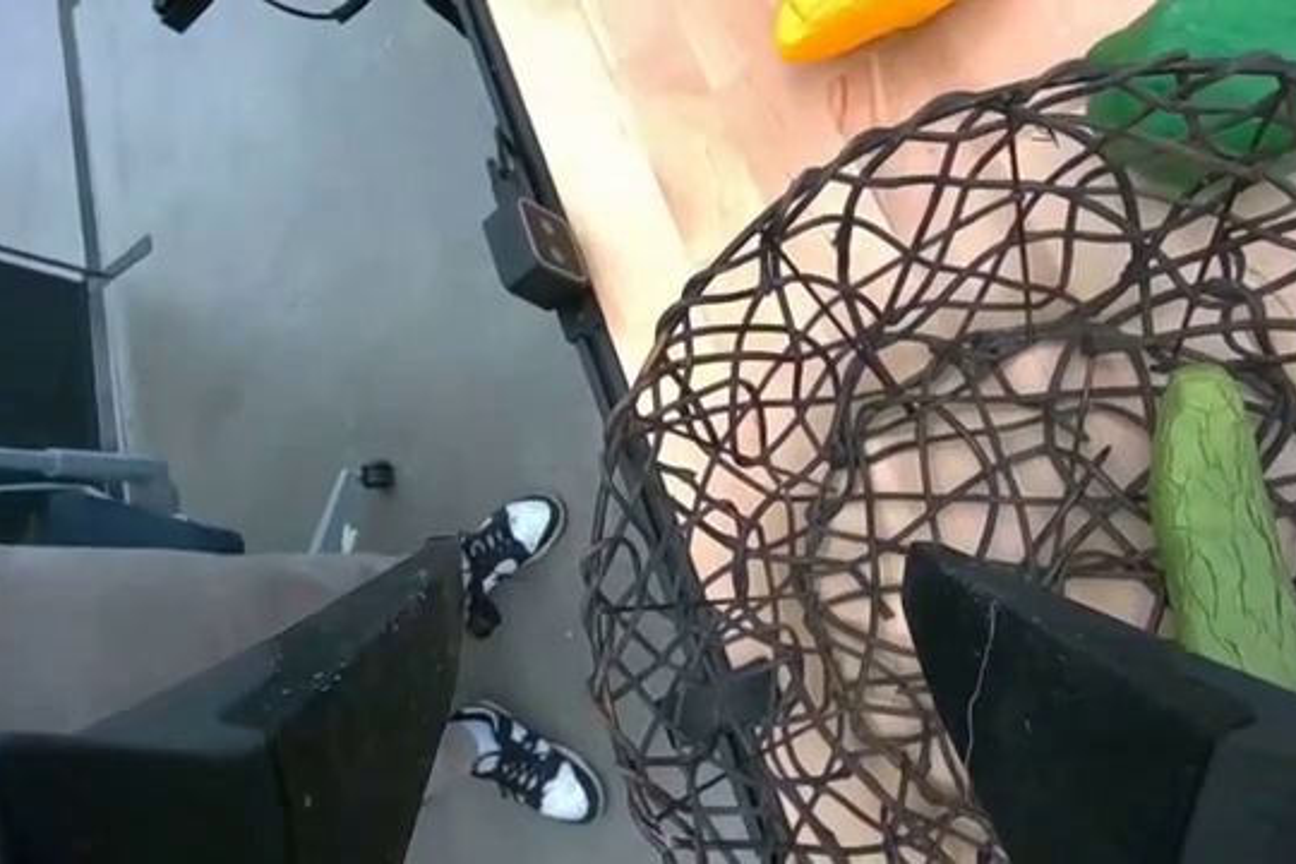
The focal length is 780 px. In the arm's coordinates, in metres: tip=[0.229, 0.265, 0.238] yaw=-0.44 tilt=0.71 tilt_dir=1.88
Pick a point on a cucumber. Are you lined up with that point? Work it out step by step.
Cucumber: pixel (1225, 519)
Going straight down, the gripper lands at: (950, 557)
Error right in the picture ≈ 0.091 m
Error up in the picture ≈ 0.014 m
Picture right, in the arm's axes = (cos(yaw), sin(yaw)) = (cos(-0.44), sin(-0.44)) = (0.905, -0.426)
Picture up, in the arm's axes = (-sin(yaw), cos(yaw)) = (0.426, 0.905)
Move = error right · picture right + error up · picture up = 0.091 · (0.905, -0.426) + 0.014 · (0.426, 0.905) = (0.088, -0.026) m
Goal = tip + move = (0.229, 0.265) + (0.088, -0.026) = (0.317, 0.239) m
Length of the move = √(0.088² + (-0.026)²) = 0.092 m
Lined up (within 0.02 m)? 0.092 ≥ 0.02, so no
